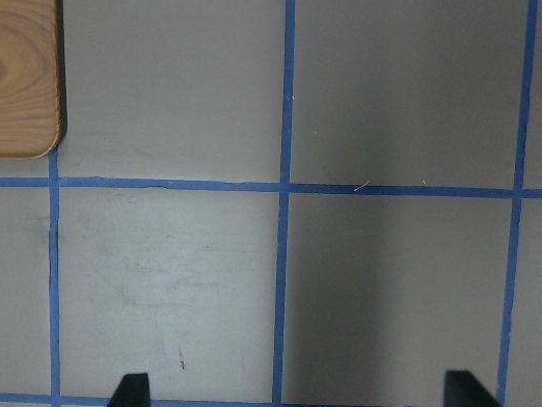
What's the depth to the spot at column 339, row 195?
(1) 29.4 centimetres
(2) 50.0 centimetres
Answer:
(2) 50.0 centimetres
The spot at column 322, row 394: more than 41 centimetres from the lens or not?
(1) No
(2) Yes
Answer:
(2) Yes
What is the depth value of the spot at column 43, row 373?
(1) 234.5 centimetres
(2) 51.2 centimetres
(3) 23.9 centimetres
(4) 109.6 centimetres
Answer:
(2) 51.2 centimetres
What's the camera's distance to the spot at column 409, row 190?
(1) 50.0 centimetres
(2) 29.4 centimetres
Answer:
(1) 50.0 centimetres
So how far away from us is the spot at column 207, row 123 in this picture?
(1) 147.5 centimetres
(2) 85.2 centimetres
(3) 49.2 centimetres
(4) 255.2 centimetres
Answer:
(3) 49.2 centimetres
Find the distance between the spot at column 401, row 240 and the camera.
(1) 50.4 centimetres
(2) 102.2 centimetres
(3) 24.9 centimetres
Answer:
(1) 50.4 centimetres
Is the spot at column 316, row 144 more than 30 centimetres from where the picture was taken?
(1) Yes
(2) No
Answer:
(1) Yes
